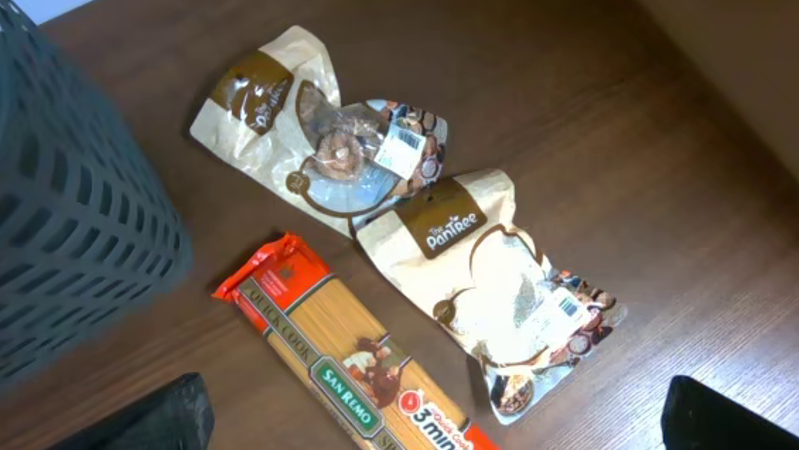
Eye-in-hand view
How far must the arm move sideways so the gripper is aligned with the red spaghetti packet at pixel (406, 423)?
2.9 cm left
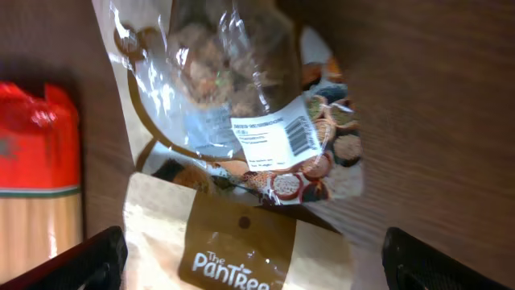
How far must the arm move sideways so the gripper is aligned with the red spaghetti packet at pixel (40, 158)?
13.3 cm left
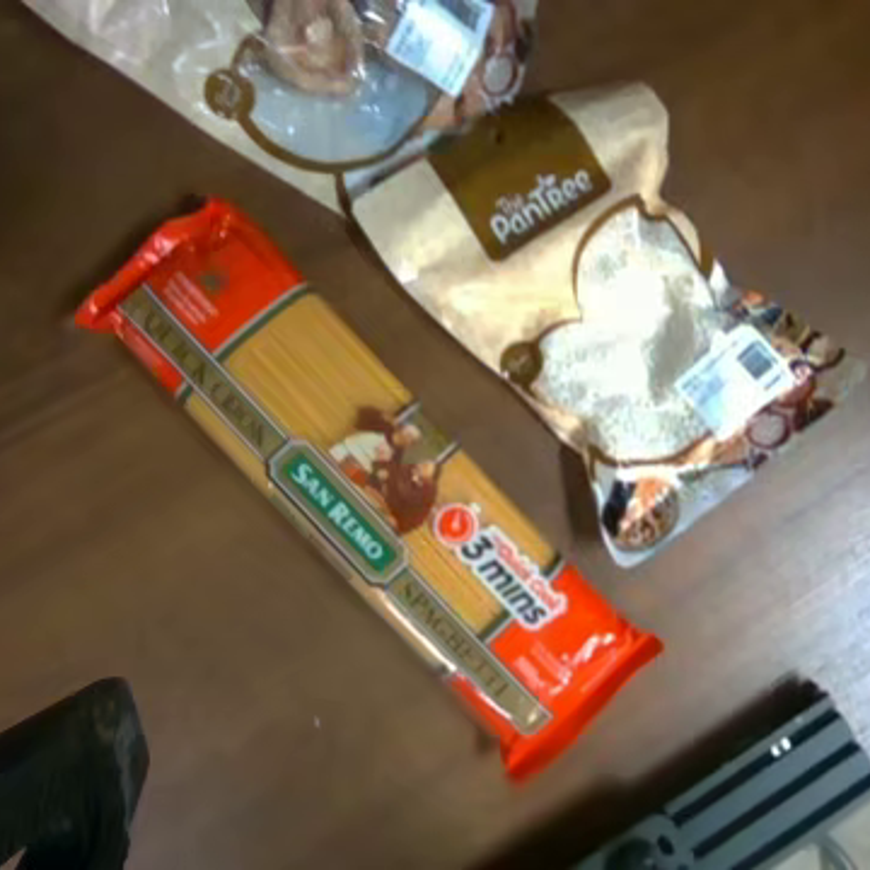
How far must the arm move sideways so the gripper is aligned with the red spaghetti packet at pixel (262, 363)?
12.7 cm left
